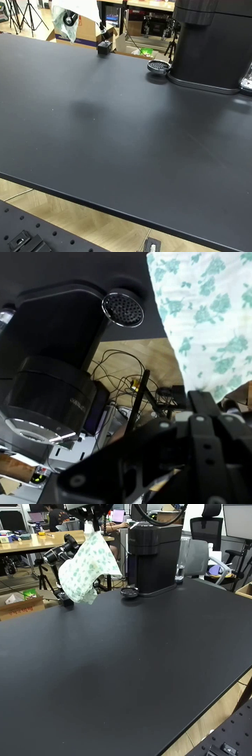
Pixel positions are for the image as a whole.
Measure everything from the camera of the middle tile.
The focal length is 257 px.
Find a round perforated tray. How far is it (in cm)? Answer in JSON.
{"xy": [124, 310], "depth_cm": 53.5}
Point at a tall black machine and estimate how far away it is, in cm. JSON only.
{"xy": [47, 367], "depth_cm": 41.2}
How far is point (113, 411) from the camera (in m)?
2.94
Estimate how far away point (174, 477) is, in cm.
9.1
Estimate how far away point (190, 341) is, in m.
0.16
